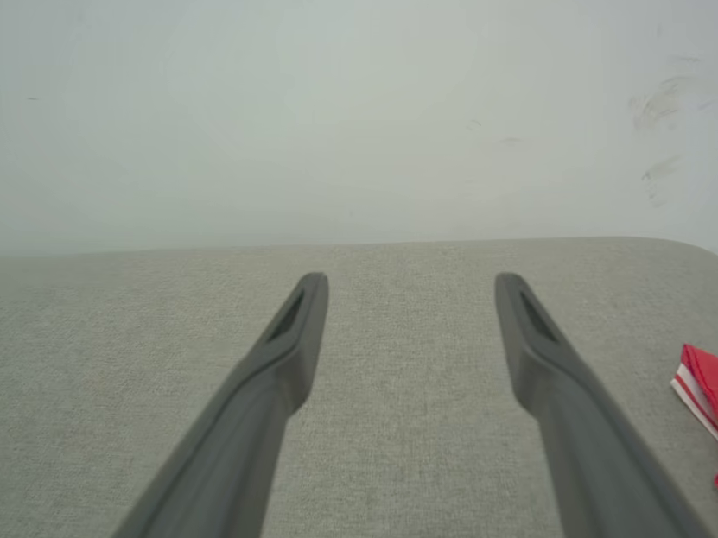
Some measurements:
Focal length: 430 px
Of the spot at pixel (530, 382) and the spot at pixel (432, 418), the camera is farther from the spot at pixel (432, 418).
